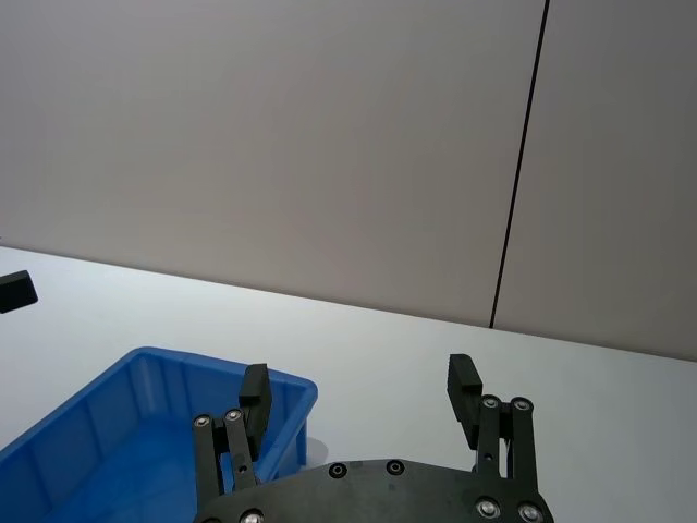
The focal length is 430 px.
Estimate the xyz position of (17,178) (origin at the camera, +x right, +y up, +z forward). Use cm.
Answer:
(-56.8, 14.5, 73.3)

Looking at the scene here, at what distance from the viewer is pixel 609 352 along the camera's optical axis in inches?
20.38

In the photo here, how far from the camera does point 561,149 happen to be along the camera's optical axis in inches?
18.48

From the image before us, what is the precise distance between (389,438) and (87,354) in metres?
0.362

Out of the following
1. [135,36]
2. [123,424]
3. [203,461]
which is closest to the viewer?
[203,461]

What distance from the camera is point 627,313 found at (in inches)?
20.03

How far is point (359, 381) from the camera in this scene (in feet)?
1.530

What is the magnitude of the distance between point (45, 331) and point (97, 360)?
0.356ft

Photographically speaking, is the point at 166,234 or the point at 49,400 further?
the point at 166,234

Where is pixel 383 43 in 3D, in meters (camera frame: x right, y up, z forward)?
(0.042, 0.250, 0.487)

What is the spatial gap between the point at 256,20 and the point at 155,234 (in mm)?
362

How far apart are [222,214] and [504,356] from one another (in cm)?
43.5

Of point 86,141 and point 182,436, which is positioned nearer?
point 182,436

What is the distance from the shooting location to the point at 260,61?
539 millimetres

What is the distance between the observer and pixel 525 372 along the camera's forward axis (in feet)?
1.591

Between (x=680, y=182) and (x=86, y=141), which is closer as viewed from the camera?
(x=680, y=182)

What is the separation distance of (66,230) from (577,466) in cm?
81.9

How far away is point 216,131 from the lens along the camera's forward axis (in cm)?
59.1

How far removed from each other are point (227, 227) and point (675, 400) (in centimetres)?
59.5

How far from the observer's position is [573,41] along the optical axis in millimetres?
431

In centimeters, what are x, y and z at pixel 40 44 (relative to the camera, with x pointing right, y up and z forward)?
(-44.5, 31.7, 61.8)

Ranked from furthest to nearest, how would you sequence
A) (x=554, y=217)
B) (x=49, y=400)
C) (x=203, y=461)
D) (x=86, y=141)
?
(x=86, y=141), (x=554, y=217), (x=49, y=400), (x=203, y=461)

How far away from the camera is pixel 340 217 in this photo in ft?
1.908
